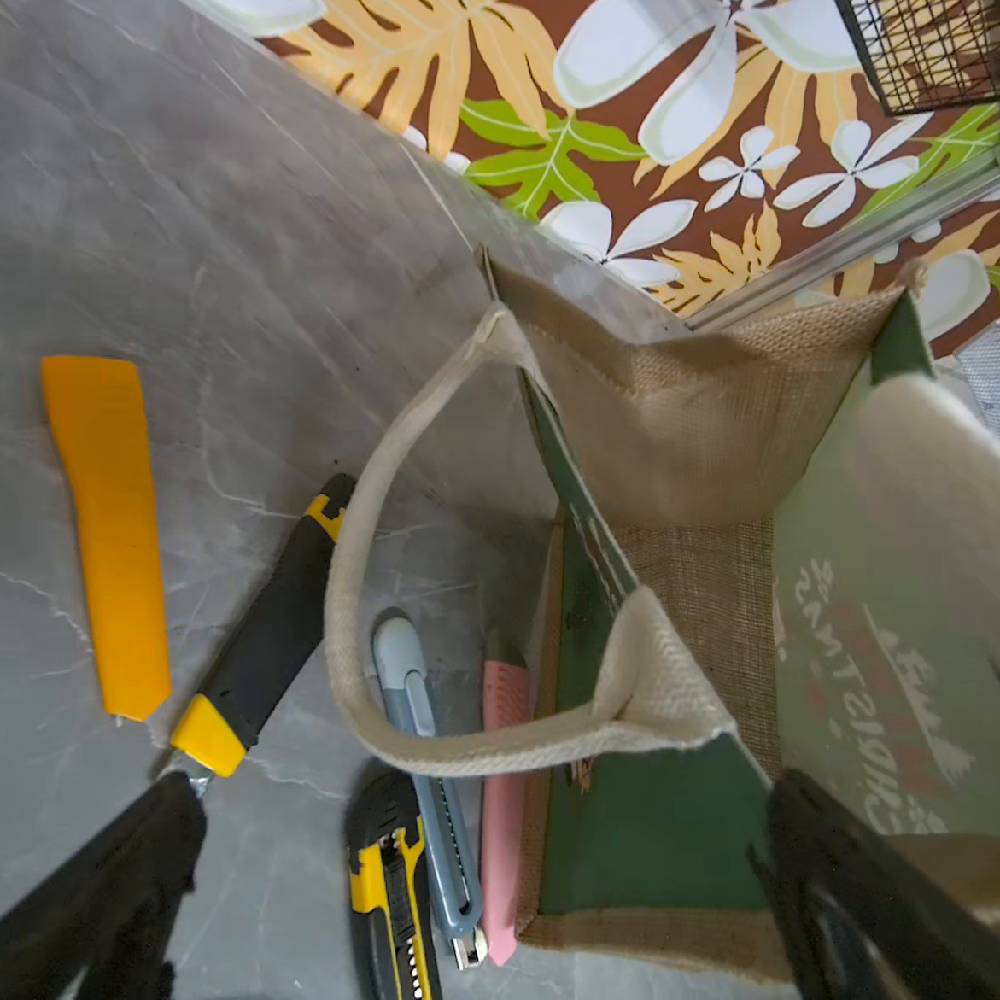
Input: Robot, how far are your fingertips from the black-and-yellow tool grip at (276, 634), in meters? No need to be exact.
Output: 0.19
